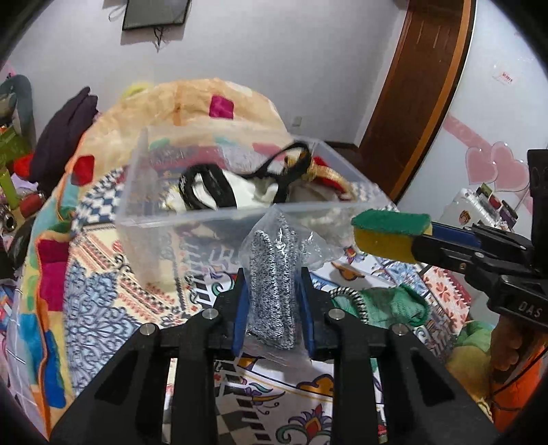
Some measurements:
Operator: Is point (406, 334) in excess of 1 inch from the lens? Return JSON.
Robot: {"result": true}
Operator: Depth reading at point (375, 53) (inches)? No need to be exact. Return JSON.
Robot: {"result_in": 55}
Operator: Which is more close to camera, point (245, 269) or point (167, 116)? Return JSON.
Robot: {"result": "point (245, 269)"}
Operator: I'm checking: point (203, 55) further than 21 inches from the camera? Return JSON.
Robot: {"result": true}
Operator: How far off is point (277, 389) from whoever took this picture (inches)? No need to be exact. Return JSON.
Robot: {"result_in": 5}
Operator: Can you tell if point (453, 235) is more than 2.2 inches away from the camera? Return JSON.
Robot: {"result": true}
Operator: Can you measure point (245, 269) to point (453, 235) (inches)? No need to be exact. Return JSON.
Robot: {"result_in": 6}
